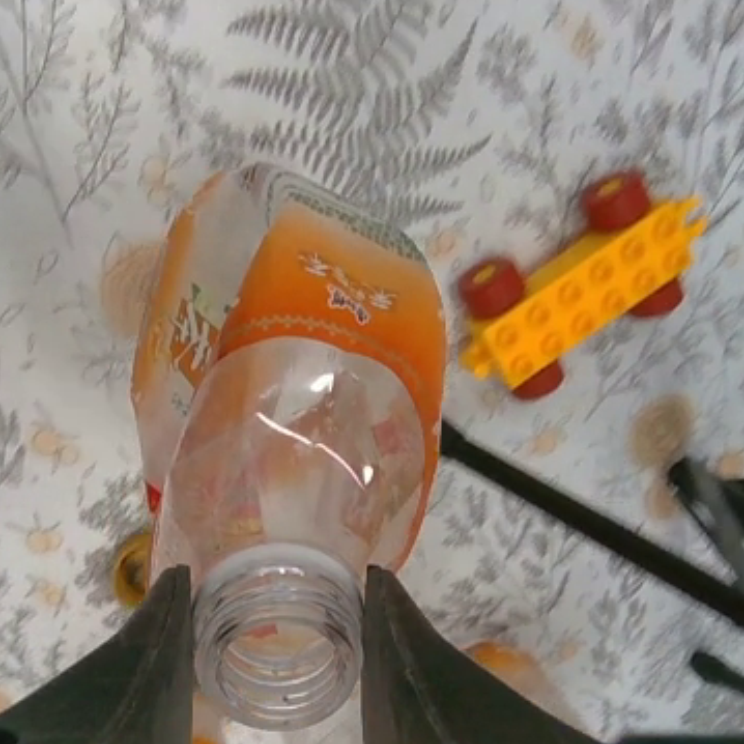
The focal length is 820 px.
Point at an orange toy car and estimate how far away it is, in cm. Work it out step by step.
Location: (620, 270)
Edge pixels: (462, 362), (697, 202)
Apparent span = sqrt((697 - 462)**2 + (362 - 202)**2) = 284 px
Actual span ~ 11.9 cm
Distance = focal length * actual span / apparent span = 820 * 11.9 / 284 = 34.4 cm
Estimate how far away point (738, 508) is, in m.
0.377
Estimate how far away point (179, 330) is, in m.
0.240
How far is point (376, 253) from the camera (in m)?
0.174
